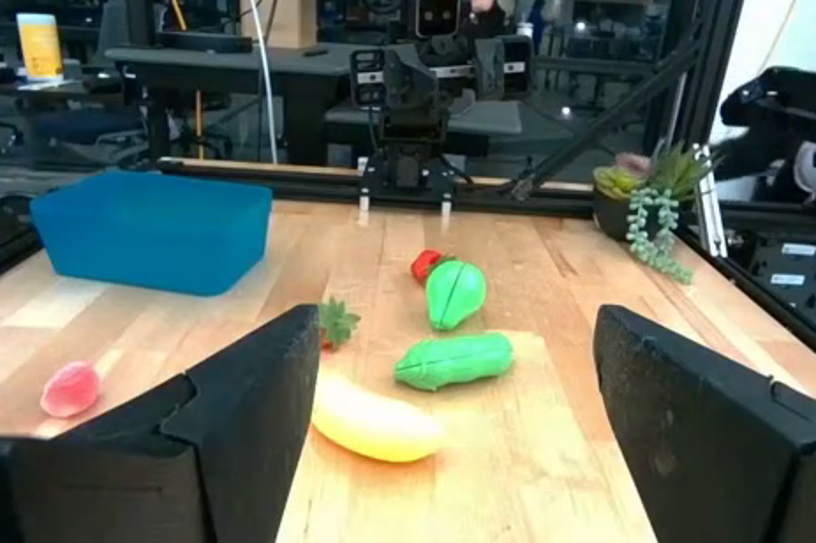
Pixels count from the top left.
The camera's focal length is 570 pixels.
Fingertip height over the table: 7.2 in.
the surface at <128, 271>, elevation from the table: 0.6 in.
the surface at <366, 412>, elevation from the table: 1.0 in.
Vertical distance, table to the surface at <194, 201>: 1.8 in.
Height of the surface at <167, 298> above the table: 0.0 in.
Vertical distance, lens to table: 9.3 in.
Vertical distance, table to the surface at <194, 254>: 1.6 in.
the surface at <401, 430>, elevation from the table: 0.9 in.
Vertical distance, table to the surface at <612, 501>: 0.0 in.
